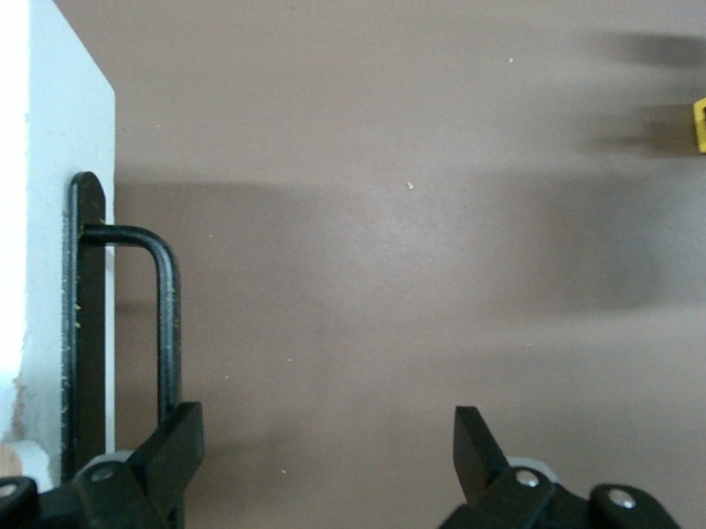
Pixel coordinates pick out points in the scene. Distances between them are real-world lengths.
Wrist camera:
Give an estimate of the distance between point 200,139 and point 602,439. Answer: around 40.4cm
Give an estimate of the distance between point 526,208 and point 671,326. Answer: around 17.1cm
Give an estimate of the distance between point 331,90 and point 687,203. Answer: around 34.0cm
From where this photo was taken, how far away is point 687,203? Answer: around 39.2cm
